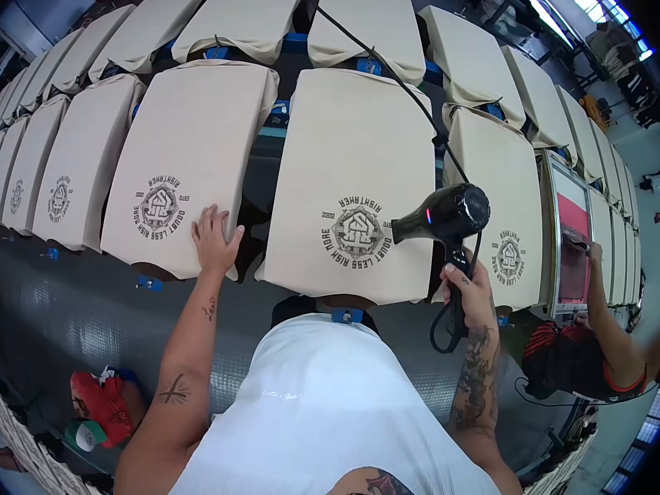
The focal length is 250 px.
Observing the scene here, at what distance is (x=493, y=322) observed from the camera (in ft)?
1.04

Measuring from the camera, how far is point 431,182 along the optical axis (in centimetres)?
61.5

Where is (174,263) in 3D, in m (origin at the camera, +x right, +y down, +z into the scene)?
(-0.384, 0.039, 0.544)

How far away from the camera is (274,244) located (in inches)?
22.25

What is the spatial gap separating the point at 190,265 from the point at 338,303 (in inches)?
14.77

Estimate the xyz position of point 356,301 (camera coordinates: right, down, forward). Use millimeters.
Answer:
(64, 130, 601)

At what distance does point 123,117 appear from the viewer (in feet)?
1.80

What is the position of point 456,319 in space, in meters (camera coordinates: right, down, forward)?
(0.212, 0.120, 0.375)

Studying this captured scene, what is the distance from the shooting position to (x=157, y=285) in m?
0.53

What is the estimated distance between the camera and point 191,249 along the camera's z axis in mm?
544

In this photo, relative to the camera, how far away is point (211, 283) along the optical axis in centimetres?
46.6

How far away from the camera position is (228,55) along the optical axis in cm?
60.0

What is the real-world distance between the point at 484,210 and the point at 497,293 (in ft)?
1.52

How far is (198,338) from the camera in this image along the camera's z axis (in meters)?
0.37

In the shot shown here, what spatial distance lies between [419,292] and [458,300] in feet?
0.80
